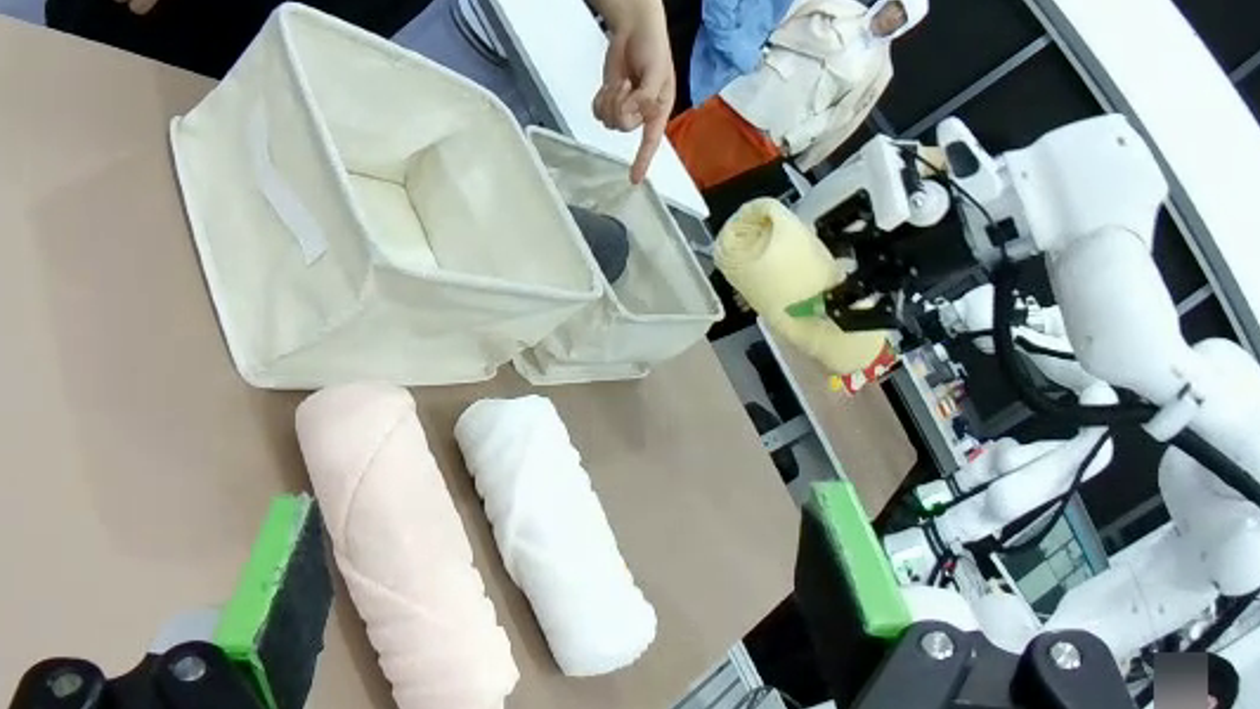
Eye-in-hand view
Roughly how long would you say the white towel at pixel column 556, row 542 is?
213 mm
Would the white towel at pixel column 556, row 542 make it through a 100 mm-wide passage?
Yes
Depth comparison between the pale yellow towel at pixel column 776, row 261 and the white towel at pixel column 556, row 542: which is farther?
The pale yellow towel
